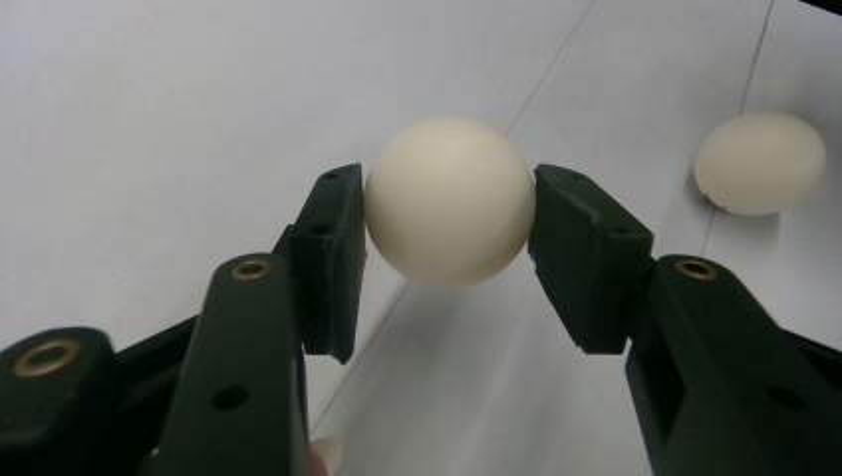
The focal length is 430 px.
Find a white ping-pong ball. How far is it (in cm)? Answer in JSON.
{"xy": [447, 205], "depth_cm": 7.7}
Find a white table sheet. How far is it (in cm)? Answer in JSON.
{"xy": [149, 119], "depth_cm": 17.0}
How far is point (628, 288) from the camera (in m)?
0.07
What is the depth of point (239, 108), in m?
0.18
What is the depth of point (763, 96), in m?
0.22
